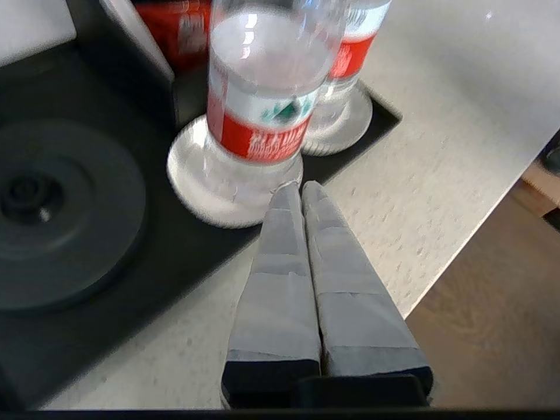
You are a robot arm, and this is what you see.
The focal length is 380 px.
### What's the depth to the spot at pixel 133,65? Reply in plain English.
Along the camera's viewing axis, the spot at pixel 133,65 is 27.3 cm out.

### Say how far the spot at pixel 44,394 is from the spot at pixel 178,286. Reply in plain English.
The distance separating the spot at pixel 44,394 and the spot at pixel 178,286 is roughly 9.4 cm.

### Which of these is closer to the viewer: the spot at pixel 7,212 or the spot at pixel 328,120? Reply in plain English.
Comparing the spot at pixel 7,212 with the spot at pixel 328,120, the nearer to the camera is the spot at pixel 7,212.

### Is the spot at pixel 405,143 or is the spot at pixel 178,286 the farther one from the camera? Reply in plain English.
From the camera's viewpoint, the farther of the spot at pixel 405,143 and the spot at pixel 178,286 is the spot at pixel 405,143.

